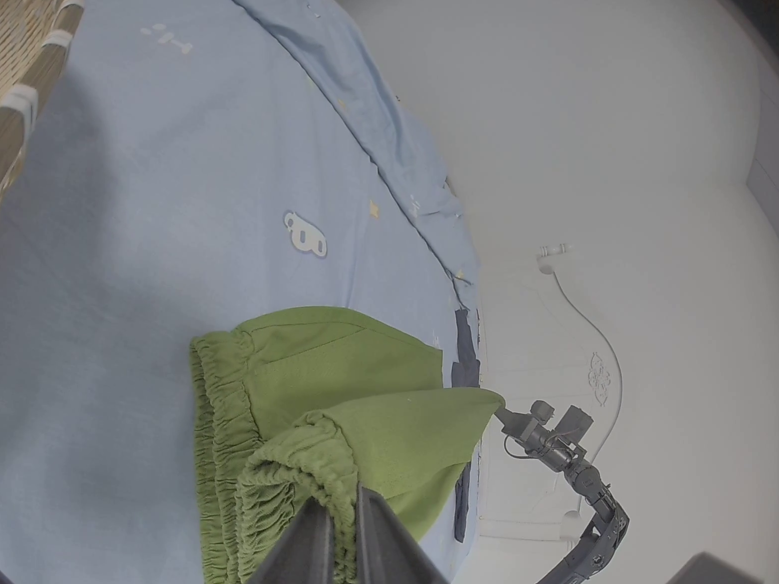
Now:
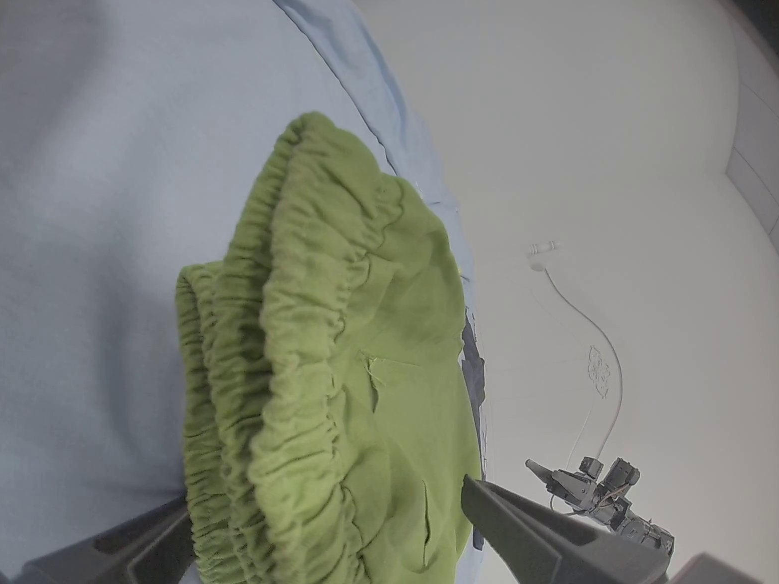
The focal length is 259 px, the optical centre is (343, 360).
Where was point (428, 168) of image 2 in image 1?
[425, 180]
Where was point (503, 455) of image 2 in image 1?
[498, 453]
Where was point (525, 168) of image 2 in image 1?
[541, 167]
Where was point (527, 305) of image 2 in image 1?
[533, 307]
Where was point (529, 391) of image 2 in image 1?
[528, 393]
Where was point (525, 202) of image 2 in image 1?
[539, 202]
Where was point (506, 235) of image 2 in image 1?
[518, 235]
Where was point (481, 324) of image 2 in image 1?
[486, 324]
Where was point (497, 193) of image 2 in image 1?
[512, 191]
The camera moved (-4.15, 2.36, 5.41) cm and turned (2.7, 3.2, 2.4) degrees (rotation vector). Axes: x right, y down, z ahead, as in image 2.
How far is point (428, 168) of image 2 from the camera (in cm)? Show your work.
In image 1: (425, 180)
Lens distortion: too large to triangulate
Estimated depth ≈ 43.9 cm
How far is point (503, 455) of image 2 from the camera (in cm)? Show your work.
In image 1: (498, 453)
Lens distortion: too large to triangulate
Estimated depth ≈ 95.7 cm
